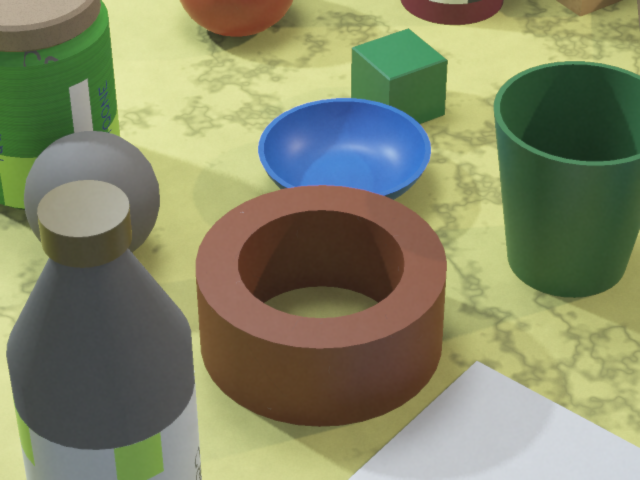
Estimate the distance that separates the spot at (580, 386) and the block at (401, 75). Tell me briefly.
Looks like 21.6 cm.
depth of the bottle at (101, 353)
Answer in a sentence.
It's roughly 55.1 cm from the lens.
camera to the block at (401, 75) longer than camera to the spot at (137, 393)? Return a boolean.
True
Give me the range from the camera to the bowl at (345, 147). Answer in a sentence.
It's about 89.4 cm away.
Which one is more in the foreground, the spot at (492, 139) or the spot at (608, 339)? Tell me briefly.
Going with the spot at (608, 339).
